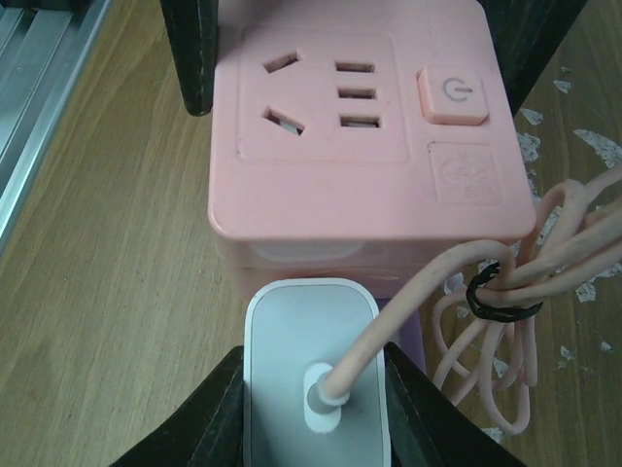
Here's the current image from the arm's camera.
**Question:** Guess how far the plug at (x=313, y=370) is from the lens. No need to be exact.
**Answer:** Estimated at 7 centimeters.

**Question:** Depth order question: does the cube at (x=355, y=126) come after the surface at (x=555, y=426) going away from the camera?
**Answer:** no

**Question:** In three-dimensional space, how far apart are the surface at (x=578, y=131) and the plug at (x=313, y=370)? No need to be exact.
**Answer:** roughly 19 centimeters

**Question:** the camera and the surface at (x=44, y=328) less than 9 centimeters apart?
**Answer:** no

